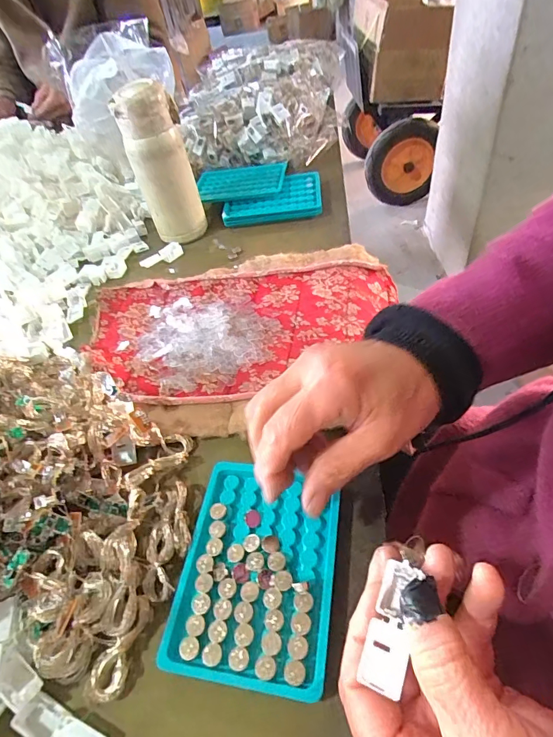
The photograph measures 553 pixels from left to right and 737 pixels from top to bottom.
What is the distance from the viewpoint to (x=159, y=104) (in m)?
0.456

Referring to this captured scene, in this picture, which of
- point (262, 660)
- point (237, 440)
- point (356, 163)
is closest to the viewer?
point (262, 660)

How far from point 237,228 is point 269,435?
1.314 feet

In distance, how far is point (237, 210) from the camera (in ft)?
1.864

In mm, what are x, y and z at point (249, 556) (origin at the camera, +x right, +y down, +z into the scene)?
(-17, 121, 269)

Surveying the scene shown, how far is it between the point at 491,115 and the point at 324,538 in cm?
124.0

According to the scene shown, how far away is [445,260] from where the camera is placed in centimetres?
140.2

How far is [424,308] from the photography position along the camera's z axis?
0.885 feet

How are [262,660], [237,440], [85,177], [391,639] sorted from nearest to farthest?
[391,639] → [262,660] → [237,440] → [85,177]

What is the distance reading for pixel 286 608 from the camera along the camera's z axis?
255 millimetres

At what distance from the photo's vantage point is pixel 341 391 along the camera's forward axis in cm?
22.8

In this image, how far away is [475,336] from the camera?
0.253 meters

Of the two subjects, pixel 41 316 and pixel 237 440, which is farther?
pixel 41 316

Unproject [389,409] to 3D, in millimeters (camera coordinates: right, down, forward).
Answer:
(62, 23, 233)

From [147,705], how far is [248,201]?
54.1cm

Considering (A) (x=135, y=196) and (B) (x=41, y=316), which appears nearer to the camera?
(B) (x=41, y=316)

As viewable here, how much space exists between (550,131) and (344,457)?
47.23 inches

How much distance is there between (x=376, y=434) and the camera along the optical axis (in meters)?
0.240

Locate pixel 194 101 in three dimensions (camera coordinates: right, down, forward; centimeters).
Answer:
(-14.1, -45.9, 72.2)

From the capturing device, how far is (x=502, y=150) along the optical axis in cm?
106.1

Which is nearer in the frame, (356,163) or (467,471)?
(467,471)

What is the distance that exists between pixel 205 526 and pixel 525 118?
47.26 inches

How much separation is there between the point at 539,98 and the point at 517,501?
1.064m
